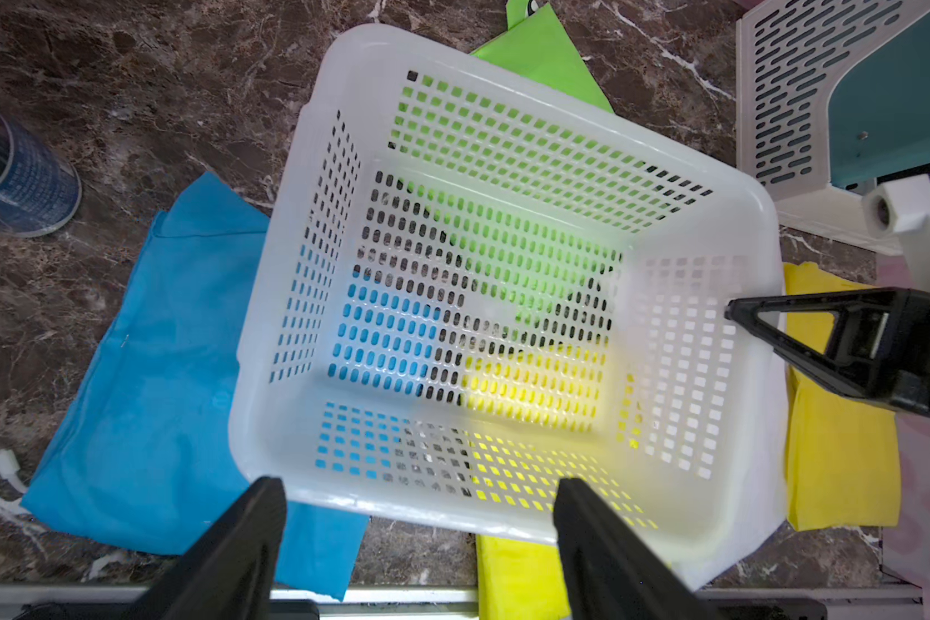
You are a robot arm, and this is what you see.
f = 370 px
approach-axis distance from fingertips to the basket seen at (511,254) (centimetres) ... 25.9
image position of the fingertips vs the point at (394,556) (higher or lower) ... higher
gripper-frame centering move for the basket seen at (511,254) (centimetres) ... right by 8.4 / down by 4.5
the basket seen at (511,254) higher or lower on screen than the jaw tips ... higher
